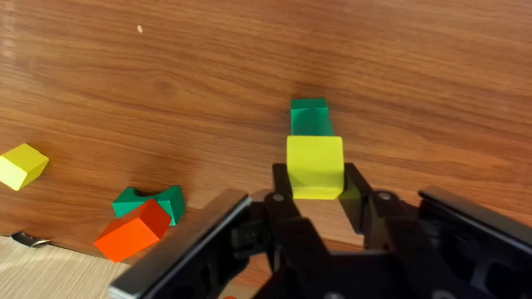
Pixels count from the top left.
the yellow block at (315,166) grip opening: 3.0 centimeters
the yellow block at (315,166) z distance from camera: 16.1 centimeters
